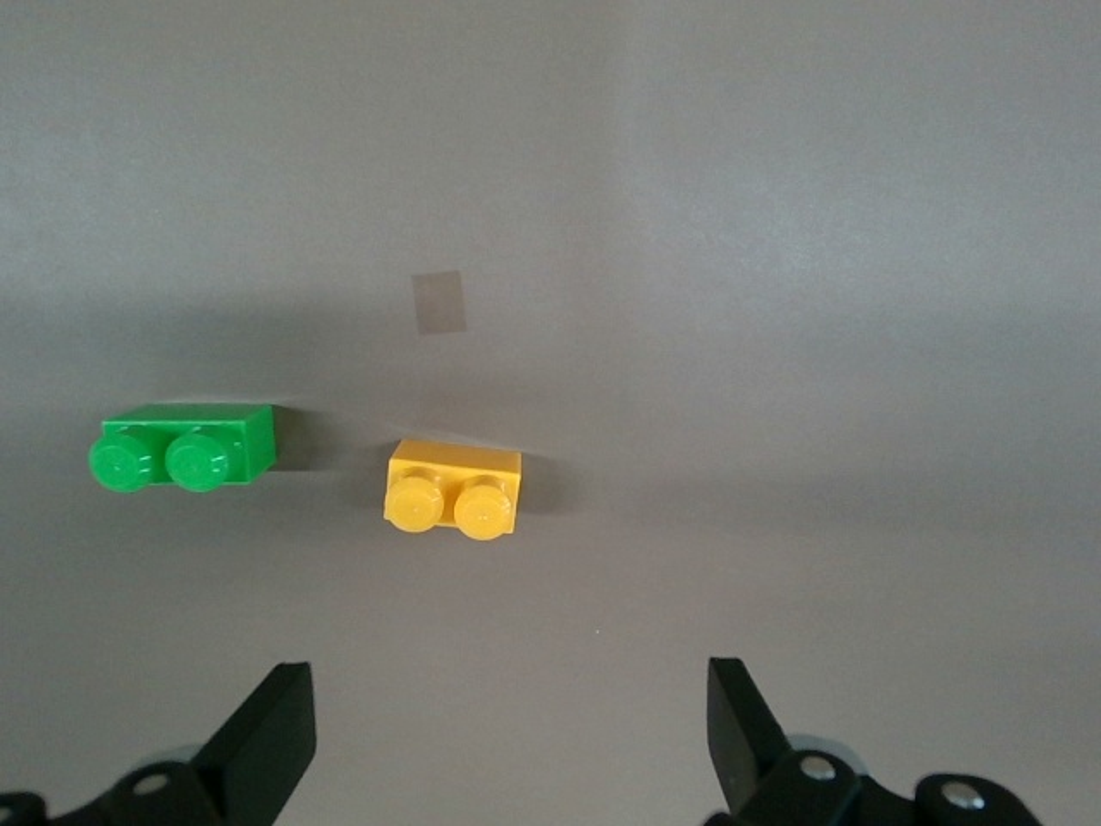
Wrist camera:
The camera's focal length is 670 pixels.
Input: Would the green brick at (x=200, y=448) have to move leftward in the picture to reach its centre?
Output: no
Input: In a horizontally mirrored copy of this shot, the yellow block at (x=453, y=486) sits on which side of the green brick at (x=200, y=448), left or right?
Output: left
